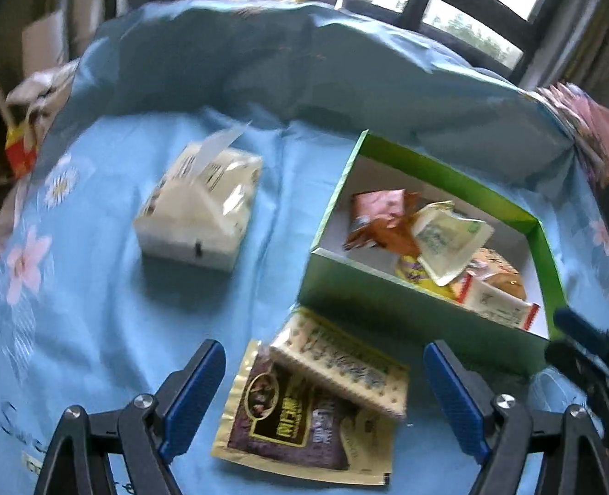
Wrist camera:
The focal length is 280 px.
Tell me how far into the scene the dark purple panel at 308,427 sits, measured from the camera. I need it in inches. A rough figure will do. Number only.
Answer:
6
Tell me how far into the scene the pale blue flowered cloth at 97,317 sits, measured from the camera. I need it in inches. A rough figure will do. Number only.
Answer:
7
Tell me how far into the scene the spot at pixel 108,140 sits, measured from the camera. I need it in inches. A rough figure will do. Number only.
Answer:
13
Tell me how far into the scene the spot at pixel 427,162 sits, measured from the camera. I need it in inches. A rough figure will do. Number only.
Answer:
12
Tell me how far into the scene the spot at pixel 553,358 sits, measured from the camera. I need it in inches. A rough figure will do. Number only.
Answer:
4
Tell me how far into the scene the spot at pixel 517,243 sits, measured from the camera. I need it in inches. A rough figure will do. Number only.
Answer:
12
